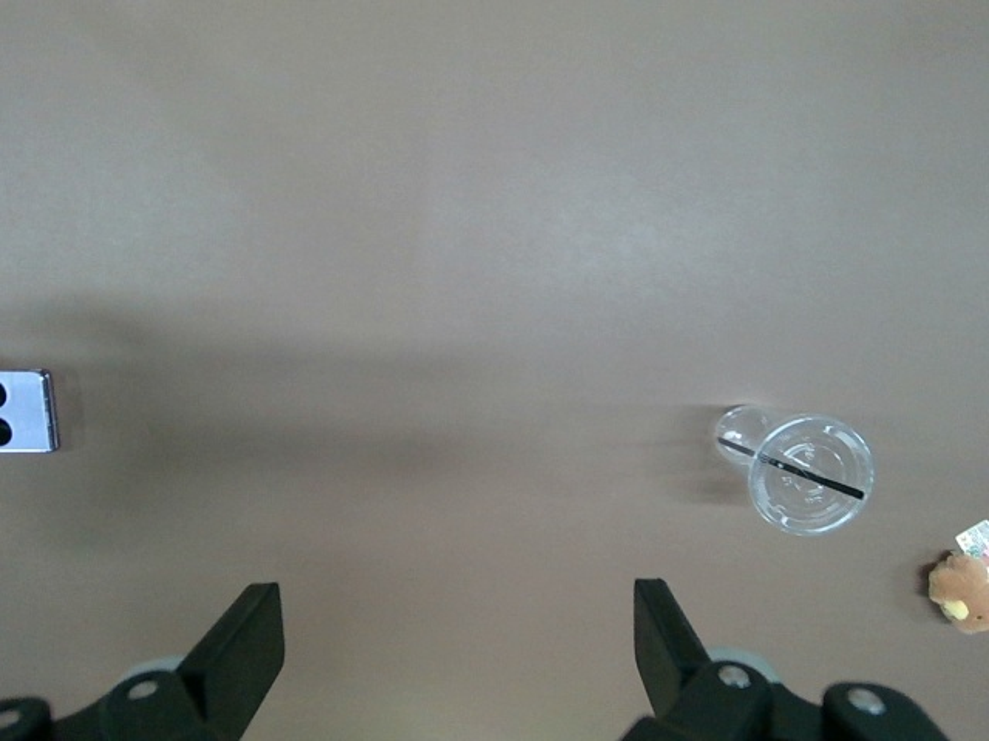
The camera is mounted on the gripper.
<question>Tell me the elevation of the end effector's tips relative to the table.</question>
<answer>roughly 45 centimeters</answer>
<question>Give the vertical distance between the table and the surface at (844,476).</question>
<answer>roughly 14 centimeters</answer>
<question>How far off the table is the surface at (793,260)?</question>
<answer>roughly 0 centimeters</answer>
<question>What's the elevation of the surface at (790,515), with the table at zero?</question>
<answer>roughly 14 centimeters</answer>
